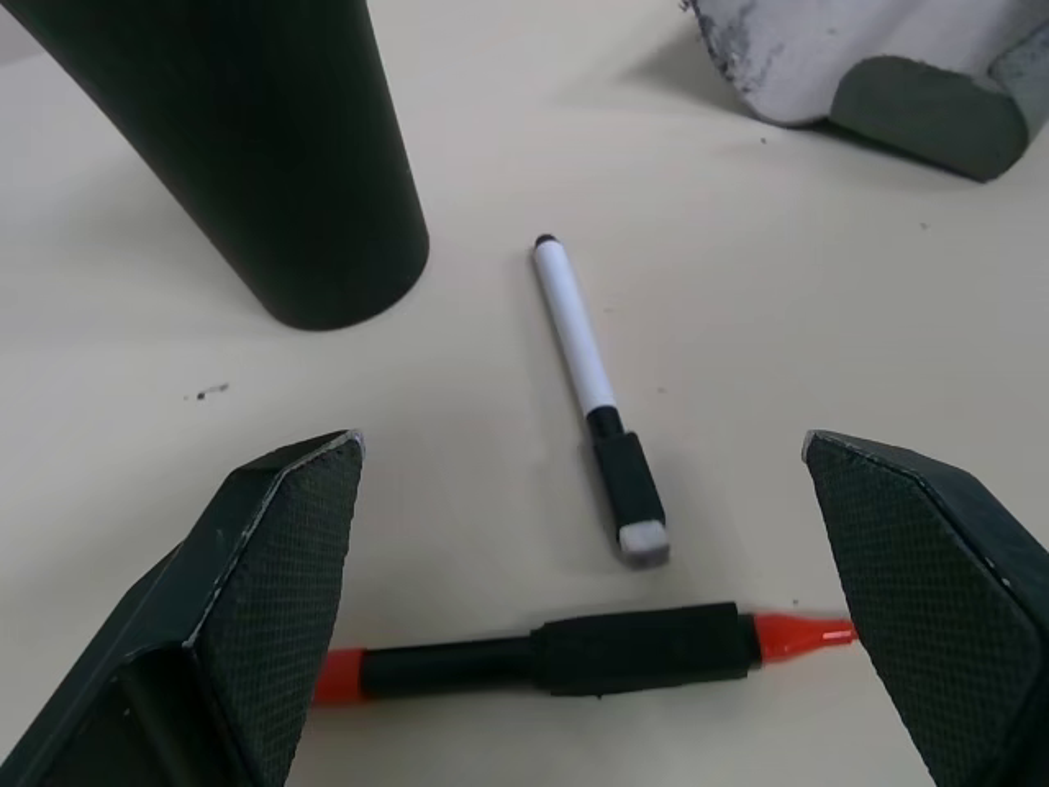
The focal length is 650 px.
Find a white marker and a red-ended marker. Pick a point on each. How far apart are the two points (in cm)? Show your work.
White marker: pixel (640, 515), depth ≈ 14.5 cm
Red-ended marker: pixel (635, 651), depth ≈ 12.9 cm
Gap in the image plane ≈ 2.5 cm
Depth gap = 14.5 - 12.9 = 1.6 cm
Total distance = √(gap in the image plane² + depth gap²) = √(2.5² + 1.6²) = 3.0 cm
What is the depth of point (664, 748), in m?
0.12
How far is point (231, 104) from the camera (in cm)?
14.7
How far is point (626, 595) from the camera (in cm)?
14.3
